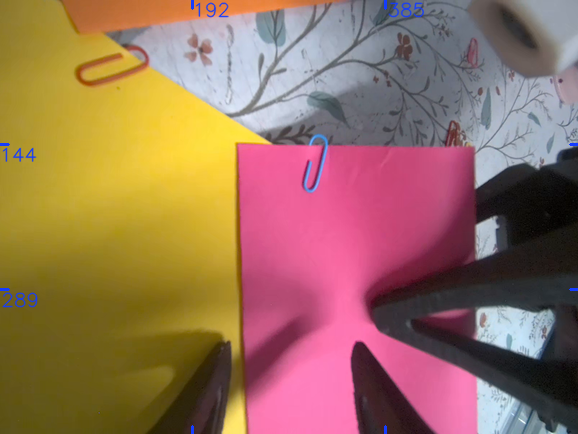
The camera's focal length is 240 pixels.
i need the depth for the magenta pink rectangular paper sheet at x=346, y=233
111 mm
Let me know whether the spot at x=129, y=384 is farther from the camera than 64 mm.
yes
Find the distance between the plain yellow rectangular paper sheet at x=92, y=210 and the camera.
76 mm
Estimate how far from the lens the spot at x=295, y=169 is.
105 mm
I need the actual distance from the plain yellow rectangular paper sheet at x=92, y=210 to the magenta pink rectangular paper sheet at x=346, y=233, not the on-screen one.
95 mm
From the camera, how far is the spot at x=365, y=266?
114 mm
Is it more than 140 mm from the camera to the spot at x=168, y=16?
no
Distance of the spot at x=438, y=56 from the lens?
167 mm
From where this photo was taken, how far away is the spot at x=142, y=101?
82 mm
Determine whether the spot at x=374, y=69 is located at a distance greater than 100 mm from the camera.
yes
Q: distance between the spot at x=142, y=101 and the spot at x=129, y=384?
90 mm
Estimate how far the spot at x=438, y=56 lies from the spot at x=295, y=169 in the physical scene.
144 mm
